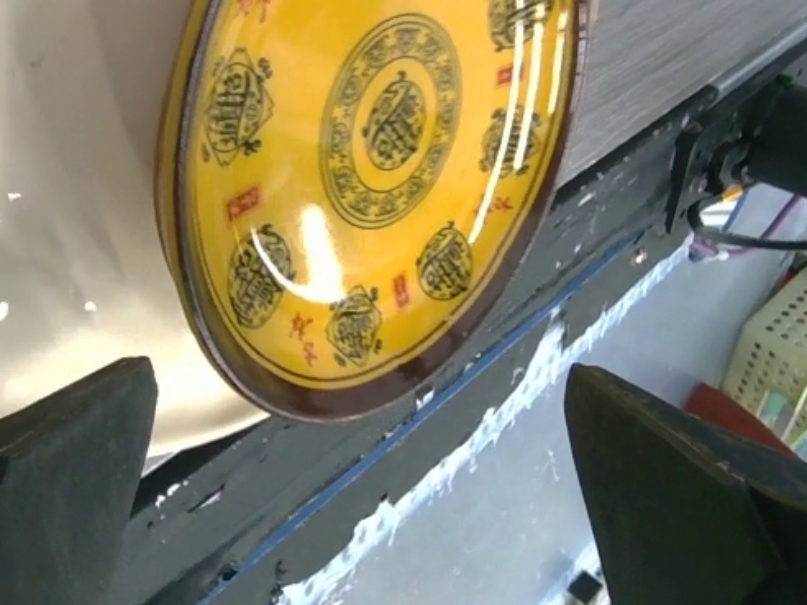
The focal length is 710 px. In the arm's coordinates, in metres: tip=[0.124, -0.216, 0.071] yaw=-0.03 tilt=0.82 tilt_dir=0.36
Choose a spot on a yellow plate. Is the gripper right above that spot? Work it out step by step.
Yellow plate: at (376, 81)
Where the gripper would land: (267, 309)
Gap right in the picture ≈ 0.042 m
Gap up in the picture ≈ 0.043 m
Picture right, in the arm's axes = (cos(yaw), sin(yaw)) = (cos(-0.03), sin(-0.03)) = (1.000, -0.030)
Picture up, in the arm's axes = (-sin(yaw), cos(yaw)) = (0.030, 1.000)
Move = gap right * picture right + gap up * picture up = 0.042 * (1.000, -0.030) + 0.043 * (0.030, 1.000) = (0.043, 0.042) m
Goal = tip + move = (0.124, -0.216) + (0.043, 0.042) = (0.167, -0.174) m
Length of the move = sqrt(0.043^2 + 0.042^2) = 0.060 m
Lined up (within 0.02 m)? 0.060 >= 0.02, so no
